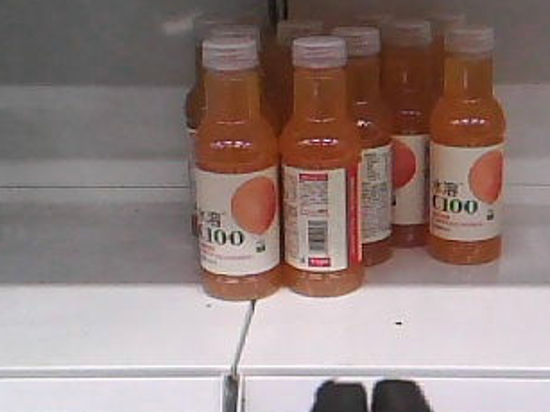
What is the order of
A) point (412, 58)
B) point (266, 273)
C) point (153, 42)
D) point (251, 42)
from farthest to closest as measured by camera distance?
point (153, 42), point (412, 58), point (266, 273), point (251, 42)

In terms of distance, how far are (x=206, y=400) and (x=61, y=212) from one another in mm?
371

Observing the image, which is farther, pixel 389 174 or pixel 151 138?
pixel 151 138

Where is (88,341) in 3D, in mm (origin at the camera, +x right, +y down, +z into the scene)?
(-131, 96, 641)

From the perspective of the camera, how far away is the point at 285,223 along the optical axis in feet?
2.24

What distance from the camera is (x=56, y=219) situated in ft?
2.89

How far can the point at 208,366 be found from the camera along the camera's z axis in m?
0.60

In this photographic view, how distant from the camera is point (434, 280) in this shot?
2.343 feet

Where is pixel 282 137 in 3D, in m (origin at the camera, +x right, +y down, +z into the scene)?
(0.005, -0.052, 0.674)

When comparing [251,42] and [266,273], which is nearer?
[251,42]

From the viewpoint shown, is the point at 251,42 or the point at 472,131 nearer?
the point at 251,42

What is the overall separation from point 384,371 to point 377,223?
0.18 metres

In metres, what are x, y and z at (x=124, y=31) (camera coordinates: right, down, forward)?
(-0.144, -0.168, 0.878)

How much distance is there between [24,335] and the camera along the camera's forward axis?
65.3 cm

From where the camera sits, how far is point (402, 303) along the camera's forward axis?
675 millimetres

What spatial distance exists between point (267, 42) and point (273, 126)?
0.12 m

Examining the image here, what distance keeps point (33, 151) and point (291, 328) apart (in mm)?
401

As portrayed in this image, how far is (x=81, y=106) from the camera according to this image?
905 mm

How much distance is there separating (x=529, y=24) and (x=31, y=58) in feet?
1.58

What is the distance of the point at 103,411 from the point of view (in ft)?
1.97

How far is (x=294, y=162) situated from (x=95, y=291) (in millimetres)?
194

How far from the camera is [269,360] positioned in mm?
602

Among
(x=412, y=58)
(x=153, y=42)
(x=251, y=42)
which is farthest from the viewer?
(x=153, y=42)
